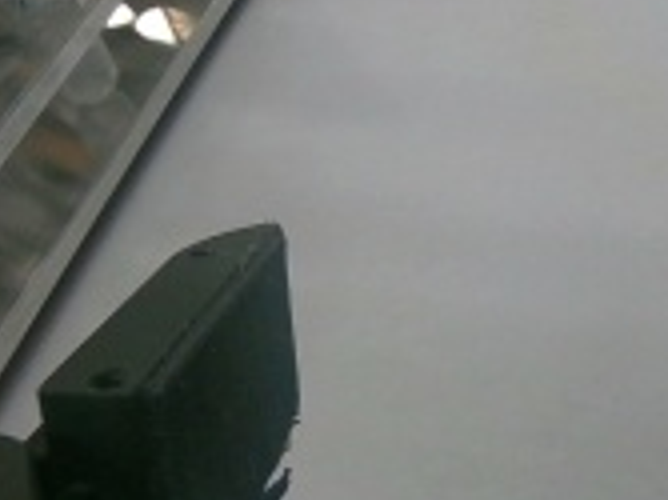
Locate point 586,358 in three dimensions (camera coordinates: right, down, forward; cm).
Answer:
(5.1, 2.2, 17.1)

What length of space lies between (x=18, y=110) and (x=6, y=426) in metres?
0.066

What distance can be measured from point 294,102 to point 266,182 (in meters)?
0.031

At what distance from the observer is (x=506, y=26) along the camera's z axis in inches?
9.82

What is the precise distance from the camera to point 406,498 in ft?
0.534

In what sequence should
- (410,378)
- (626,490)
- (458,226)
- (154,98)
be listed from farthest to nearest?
(154,98) → (458,226) → (410,378) → (626,490)

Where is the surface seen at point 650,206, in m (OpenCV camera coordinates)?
(0.073, -0.010, 0.193)

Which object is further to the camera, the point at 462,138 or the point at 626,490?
the point at 462,138

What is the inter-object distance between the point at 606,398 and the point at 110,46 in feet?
0.530

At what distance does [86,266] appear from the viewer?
0.224 meters

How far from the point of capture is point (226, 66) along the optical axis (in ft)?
0.868

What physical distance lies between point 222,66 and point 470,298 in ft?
0.379

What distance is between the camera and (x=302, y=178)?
22.7cm

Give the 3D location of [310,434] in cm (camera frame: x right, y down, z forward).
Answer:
(-0.4, 3.7, 17.7)

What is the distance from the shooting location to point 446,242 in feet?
0.662

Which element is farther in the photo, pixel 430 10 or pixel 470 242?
pixel 430 10

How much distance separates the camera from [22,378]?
0.205 meters

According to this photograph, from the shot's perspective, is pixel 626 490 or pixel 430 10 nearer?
pixel 626 490

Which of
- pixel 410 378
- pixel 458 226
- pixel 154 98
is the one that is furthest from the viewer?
pixel 154 98

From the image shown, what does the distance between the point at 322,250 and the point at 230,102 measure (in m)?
0.065

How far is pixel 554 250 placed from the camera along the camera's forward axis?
19.2 centimetres

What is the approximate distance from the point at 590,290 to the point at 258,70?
0.124 metres

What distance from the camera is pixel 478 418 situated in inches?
6.69
